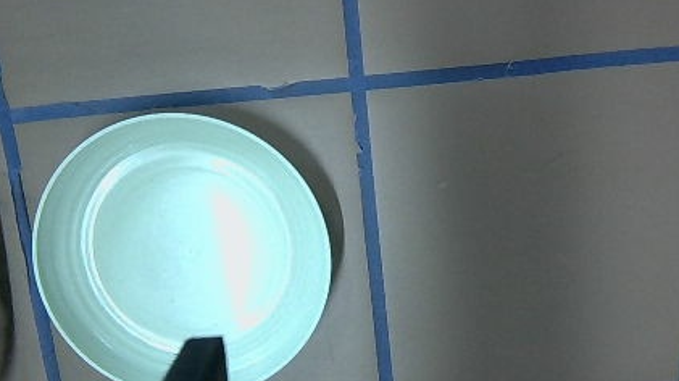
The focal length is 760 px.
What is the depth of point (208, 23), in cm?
49.1
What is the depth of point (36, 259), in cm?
49.8
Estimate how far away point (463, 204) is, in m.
0.512
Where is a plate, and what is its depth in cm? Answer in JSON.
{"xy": [179, 231], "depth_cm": 51.2}
